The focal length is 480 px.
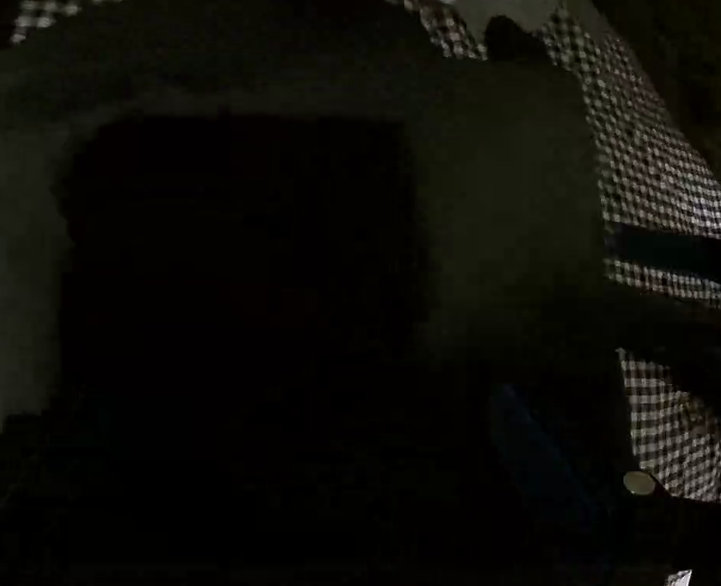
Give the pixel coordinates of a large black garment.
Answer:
(244, 220)

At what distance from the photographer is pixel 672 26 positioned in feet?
1.608

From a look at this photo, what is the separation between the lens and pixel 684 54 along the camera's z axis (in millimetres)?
490

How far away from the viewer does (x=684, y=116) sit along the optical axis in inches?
19.56

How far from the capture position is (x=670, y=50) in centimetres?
49.1
